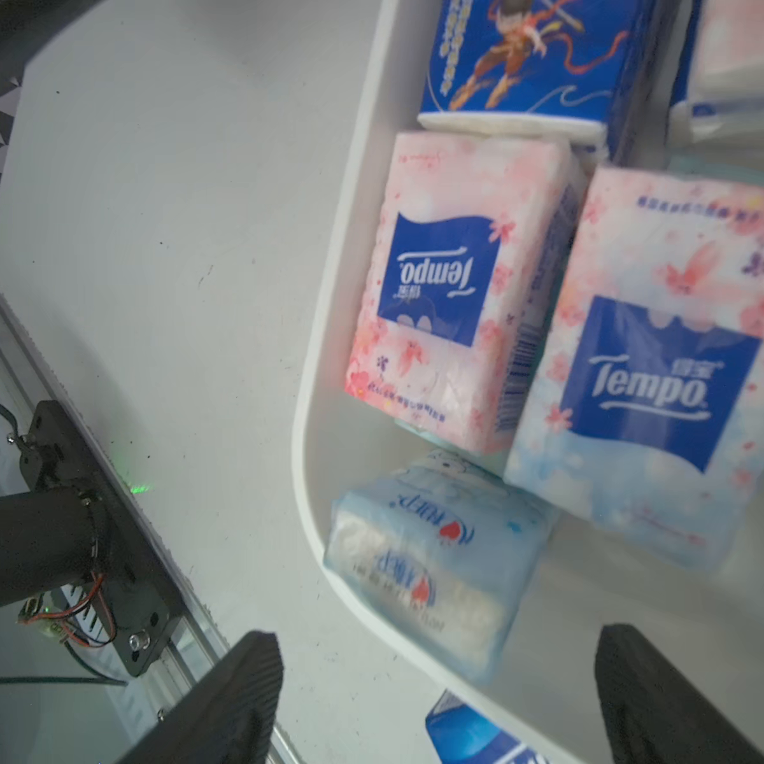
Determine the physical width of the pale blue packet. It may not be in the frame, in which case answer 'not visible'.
0.049m

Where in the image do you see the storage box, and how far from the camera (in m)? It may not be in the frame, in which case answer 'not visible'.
x=321, y=370, 0.117m

